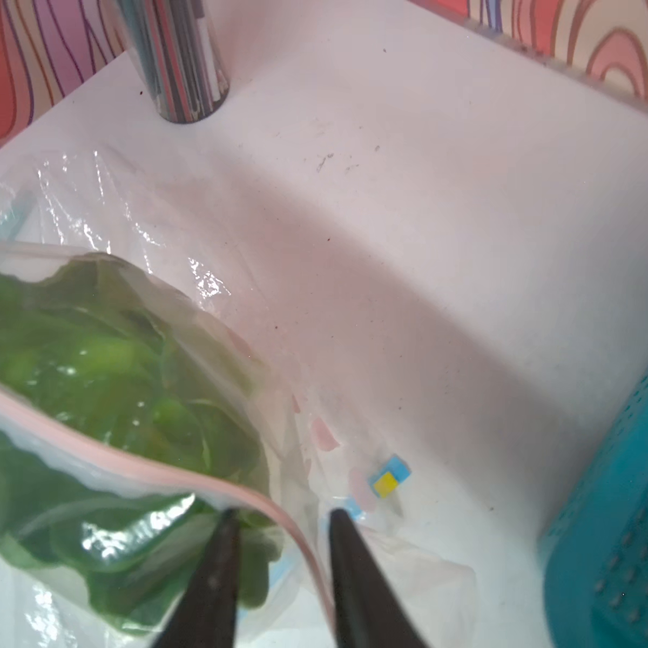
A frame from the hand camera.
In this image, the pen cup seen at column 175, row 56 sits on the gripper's left.
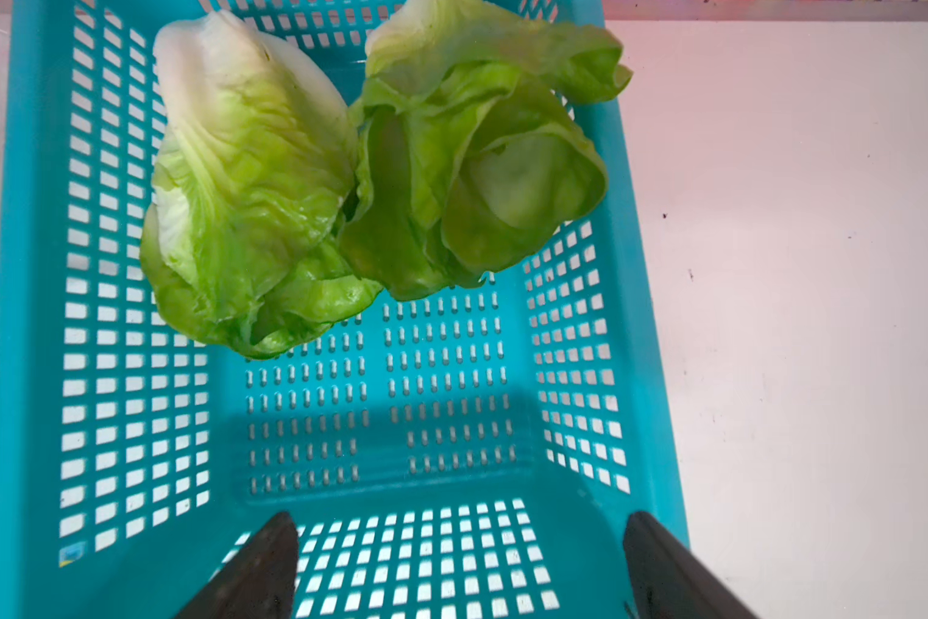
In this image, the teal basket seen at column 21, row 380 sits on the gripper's left.
